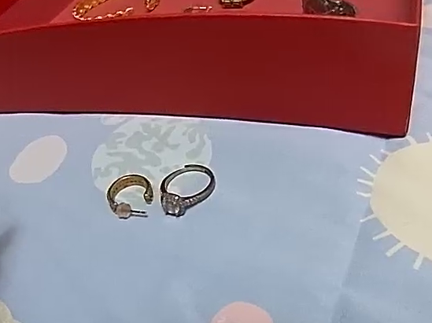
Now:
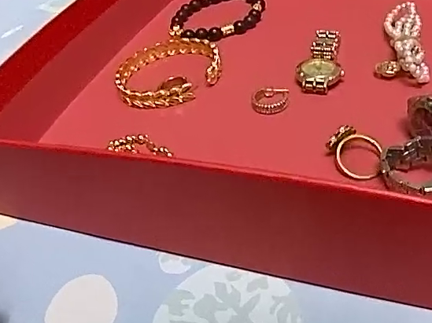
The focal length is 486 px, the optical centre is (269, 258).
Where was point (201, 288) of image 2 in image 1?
[132, 128]
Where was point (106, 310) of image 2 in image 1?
[58, 155]
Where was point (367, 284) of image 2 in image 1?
[259, 108]
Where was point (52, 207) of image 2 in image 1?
[20, 90]
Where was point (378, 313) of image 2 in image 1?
[270, 131]
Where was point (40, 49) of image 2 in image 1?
out of view
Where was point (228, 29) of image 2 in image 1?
out of view
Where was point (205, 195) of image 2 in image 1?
[132, 45]
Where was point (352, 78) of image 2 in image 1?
out of view
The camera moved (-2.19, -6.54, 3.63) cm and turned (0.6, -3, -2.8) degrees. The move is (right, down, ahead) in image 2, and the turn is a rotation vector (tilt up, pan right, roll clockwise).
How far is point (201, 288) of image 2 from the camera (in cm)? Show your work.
In image 1: (132, 128)
Lens distortion: too large to triangulate
Depth by eye ≈ 16.4 cm
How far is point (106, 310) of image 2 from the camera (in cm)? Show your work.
In image 1: (58, 155)
Lens distortion: too large to triangulate
Depth by eye ≈ 16.4 cm
